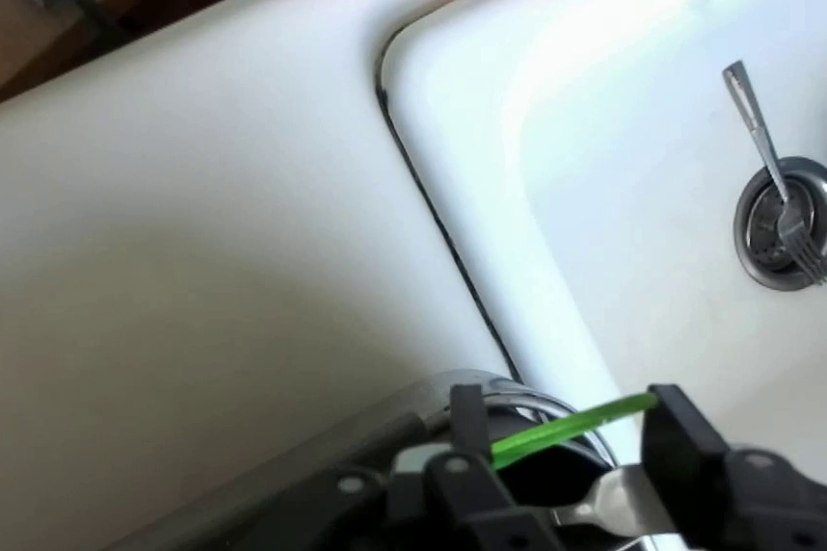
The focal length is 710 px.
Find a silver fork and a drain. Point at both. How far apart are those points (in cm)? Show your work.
Silver fork: pixel (792, 227), depth ≈ 60.9 cm
Drain: pixel (817, 198), depth ≈ 60.9 cm
Gap in the image plane ≈ 3.3 cm
Depth gap = 60.9 − 60.9 = 0.0 cm
Total distance = √(gap in the image plane² + depth gap²) = √(3.3² + 0.0²) = 3.3 cm
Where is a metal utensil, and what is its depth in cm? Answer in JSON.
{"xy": [621, 507], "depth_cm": 20.7}
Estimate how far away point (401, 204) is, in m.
0.343
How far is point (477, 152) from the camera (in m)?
0.335
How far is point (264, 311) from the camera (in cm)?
33.6
